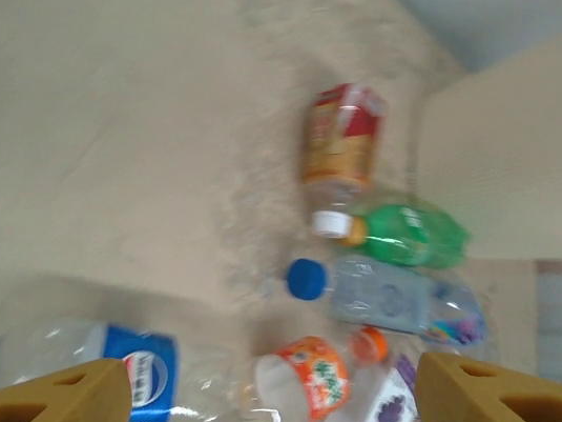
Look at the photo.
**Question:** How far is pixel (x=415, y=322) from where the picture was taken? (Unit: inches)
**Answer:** I'd estimate 14.7 in.

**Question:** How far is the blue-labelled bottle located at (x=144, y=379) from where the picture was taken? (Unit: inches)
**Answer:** I'd estimate 8.2 in.

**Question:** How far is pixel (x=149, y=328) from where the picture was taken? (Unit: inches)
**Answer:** I'd estimate 10.6 in.

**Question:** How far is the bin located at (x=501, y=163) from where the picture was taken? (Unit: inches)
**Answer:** I'd estimate 16.2 in.

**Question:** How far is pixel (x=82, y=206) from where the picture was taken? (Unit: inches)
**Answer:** I'd estimate 10.0 in.

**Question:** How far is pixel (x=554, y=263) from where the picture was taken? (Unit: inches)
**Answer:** I'd estimate 29.9 in.

